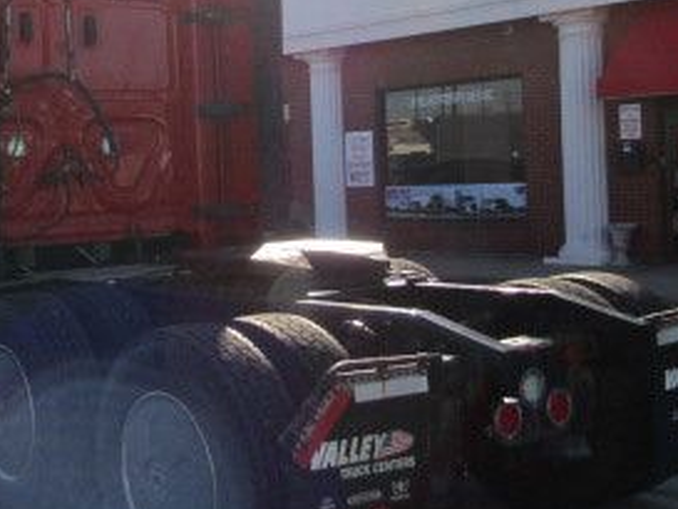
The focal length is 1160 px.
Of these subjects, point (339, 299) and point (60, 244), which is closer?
point (339, 299)

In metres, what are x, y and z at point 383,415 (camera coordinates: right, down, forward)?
(0.13, 0.50, 3.67)

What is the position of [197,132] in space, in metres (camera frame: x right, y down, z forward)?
(-0.82, -0.71, 6.64)

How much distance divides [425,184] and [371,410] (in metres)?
13.7

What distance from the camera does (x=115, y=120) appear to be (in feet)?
20.6

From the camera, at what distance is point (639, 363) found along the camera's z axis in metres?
4.54

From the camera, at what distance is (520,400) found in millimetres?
4236

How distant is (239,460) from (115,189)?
305 centimetres

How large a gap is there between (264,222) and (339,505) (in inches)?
131

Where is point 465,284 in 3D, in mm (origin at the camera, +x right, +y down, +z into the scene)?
(541, 125, 5160)

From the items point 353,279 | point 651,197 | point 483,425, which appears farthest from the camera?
point 651,197

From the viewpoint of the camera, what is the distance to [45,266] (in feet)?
20.1

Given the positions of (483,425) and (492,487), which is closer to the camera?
(483,425)

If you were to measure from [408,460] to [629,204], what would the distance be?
11944 millimetres

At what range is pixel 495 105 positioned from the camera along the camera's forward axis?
53.6 ft

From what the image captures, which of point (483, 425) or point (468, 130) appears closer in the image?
point (483, 425)

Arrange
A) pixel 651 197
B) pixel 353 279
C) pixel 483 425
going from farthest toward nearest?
pixel 651 197, pixel 353 279, pixel 483 425

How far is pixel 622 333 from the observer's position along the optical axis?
179 inches

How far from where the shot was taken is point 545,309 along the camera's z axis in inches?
186

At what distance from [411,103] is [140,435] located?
13.6m

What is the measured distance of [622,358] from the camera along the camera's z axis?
15.0 ft

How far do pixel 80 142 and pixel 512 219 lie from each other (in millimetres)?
10761

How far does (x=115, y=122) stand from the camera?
6287 mm
